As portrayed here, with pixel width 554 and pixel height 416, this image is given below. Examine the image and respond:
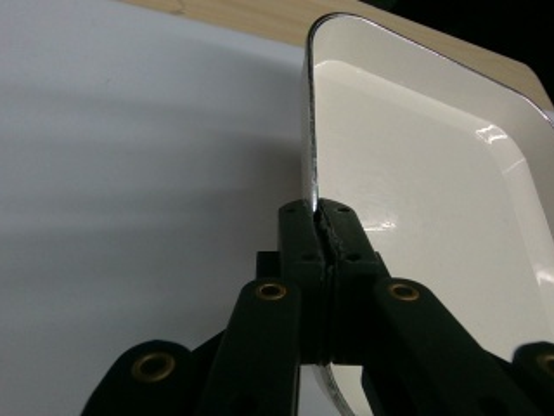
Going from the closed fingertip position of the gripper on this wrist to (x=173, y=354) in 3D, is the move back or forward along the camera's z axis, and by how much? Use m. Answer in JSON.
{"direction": "back", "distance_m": 0.055}

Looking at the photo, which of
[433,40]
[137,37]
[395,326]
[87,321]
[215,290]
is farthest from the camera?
[433,40]

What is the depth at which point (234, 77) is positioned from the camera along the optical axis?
0.193 meters

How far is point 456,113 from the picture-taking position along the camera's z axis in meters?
0.200

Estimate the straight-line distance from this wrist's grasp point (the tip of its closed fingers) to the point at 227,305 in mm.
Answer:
56

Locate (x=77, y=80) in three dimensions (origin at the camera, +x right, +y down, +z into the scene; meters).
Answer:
(-0.081, -0.051, 0.152)

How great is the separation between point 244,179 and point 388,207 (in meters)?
0.066

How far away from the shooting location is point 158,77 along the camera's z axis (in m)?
0.171

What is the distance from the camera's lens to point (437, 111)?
19.7cm

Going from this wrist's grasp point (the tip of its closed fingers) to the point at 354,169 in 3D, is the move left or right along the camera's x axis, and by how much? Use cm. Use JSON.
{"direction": "right", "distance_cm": 2.3}

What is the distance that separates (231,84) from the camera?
0.626 feet

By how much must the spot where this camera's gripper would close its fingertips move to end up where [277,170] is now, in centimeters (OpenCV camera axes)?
(-1.0, -2.6, 7.3)

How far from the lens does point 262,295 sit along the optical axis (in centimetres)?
7.0

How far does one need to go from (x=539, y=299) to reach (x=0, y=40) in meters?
0.253

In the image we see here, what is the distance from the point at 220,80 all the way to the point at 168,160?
55 millimetres

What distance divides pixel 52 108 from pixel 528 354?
163 millimetres

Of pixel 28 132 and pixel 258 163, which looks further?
pixel 258 163

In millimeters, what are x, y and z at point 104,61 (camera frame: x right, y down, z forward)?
(-74, -63, 161)

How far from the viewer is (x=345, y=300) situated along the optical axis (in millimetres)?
78

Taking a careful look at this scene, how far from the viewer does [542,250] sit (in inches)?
7.30

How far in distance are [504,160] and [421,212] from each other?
76 mm

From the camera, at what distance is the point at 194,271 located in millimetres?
148

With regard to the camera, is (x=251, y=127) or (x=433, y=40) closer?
(x=251, y=127)

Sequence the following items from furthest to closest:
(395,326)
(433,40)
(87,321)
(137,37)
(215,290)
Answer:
(433,40) > (137,37) > (215,290) > (87,321) > (395,326)

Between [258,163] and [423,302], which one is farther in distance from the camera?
[258,163]

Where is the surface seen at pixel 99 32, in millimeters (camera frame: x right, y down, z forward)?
(-78, -77, 164)
